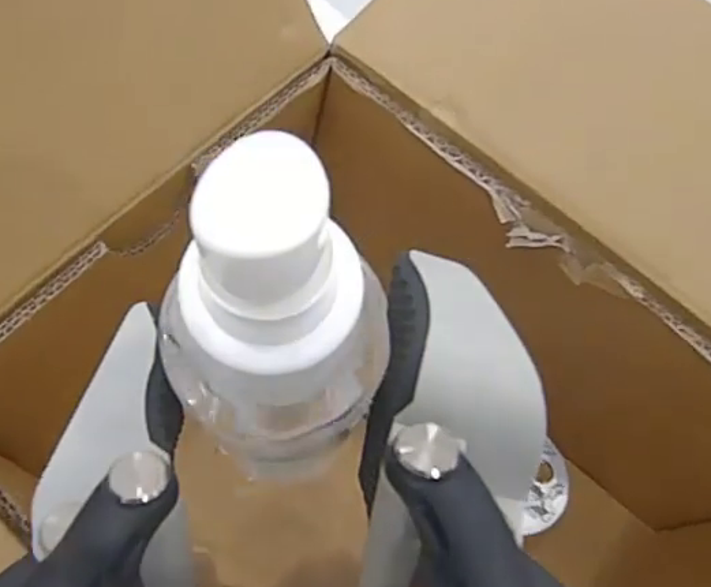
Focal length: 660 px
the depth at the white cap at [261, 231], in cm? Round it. Somewhere near 7 cm.
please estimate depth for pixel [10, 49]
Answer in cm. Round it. I'd say 21 cm.
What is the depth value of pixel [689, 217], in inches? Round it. Its depth is about 11 in.
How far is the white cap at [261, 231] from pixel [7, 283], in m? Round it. That's roughly 0.19 m.
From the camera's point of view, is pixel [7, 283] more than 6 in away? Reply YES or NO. YES
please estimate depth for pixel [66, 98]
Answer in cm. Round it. Maybe 23 cm.
